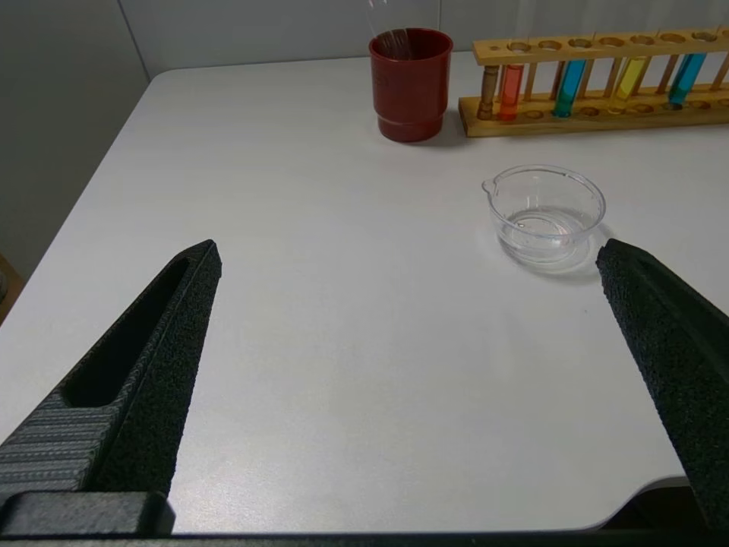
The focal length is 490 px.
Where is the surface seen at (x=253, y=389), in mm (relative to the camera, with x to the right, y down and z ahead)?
(-72, 76, 321)

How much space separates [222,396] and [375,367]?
0.330 ft

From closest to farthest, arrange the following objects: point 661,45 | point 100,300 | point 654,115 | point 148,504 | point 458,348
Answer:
point 148,504 → point 458,348 → point 100,300 → point 661,45 → point 654,115

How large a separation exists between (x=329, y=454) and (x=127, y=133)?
461mm

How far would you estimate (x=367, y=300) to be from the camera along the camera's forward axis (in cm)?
36.7

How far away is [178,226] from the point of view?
0.442 meters

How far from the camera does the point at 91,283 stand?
15.72 inches

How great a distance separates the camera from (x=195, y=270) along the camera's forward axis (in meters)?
0.108

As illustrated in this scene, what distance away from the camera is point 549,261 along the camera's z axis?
15.07 inches

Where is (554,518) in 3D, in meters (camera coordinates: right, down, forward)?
(0.100, 0.129, 0.255)

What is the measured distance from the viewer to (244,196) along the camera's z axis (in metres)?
0.467

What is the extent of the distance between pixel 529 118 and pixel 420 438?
14.71 inches

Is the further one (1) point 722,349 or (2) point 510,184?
(2) point 510,184

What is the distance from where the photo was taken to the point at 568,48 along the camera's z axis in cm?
45.2

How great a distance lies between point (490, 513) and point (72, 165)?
844 mm

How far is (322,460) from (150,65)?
63.0cm

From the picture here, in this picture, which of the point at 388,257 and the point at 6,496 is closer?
the point at 6,496

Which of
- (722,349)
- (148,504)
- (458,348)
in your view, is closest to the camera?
(148,504)

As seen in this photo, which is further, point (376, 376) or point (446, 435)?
point (376, 376)

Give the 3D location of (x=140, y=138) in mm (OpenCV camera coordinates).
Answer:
(-254, -153, 556)

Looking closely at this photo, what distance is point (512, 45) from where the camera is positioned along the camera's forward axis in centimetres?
46.5

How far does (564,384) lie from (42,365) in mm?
354

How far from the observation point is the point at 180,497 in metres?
0.274
